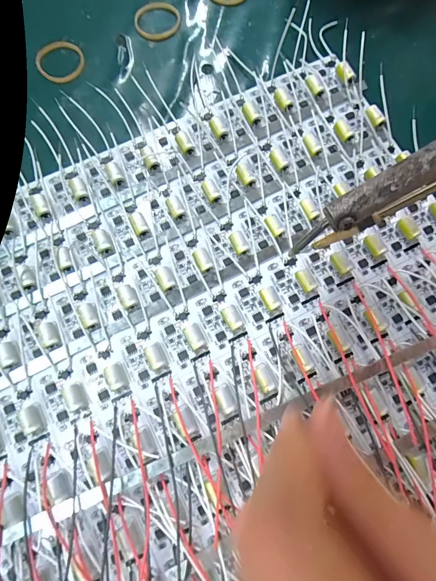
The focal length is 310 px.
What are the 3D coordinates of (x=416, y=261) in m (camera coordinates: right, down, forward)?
(0.113, -0.016, 0.179)

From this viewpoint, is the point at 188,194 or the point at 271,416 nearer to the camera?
the point at 271,416

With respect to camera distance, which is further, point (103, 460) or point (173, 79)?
point (173, 79)

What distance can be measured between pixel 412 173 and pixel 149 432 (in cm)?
16.4

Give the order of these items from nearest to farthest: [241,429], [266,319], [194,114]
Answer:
[241,429], [266,319], [194,114]

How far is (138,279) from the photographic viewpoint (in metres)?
0.18

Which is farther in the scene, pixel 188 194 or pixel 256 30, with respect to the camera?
pixel 256 30

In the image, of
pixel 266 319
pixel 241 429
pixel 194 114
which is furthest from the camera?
pixel 194 114

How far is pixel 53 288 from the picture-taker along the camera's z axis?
6.88 inches

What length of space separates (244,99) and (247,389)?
0.18 m

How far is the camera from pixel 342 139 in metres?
0.19

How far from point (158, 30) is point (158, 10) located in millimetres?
16

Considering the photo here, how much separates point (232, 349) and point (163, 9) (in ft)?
0.78

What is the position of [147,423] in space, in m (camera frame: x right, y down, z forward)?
(-0.036, 0.069, 0.162)

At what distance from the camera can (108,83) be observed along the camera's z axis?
0.20 metres

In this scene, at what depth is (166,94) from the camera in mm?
203

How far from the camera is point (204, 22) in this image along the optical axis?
214 millimetres

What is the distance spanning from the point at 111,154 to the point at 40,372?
132mm

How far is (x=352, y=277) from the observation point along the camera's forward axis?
0.579 ft

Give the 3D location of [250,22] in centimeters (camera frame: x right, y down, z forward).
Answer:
(2.2, -18.6, 21.8)

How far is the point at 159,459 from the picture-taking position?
14.9 cm

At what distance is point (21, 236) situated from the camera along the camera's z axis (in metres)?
0.18

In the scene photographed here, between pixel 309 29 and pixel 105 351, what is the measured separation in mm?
248
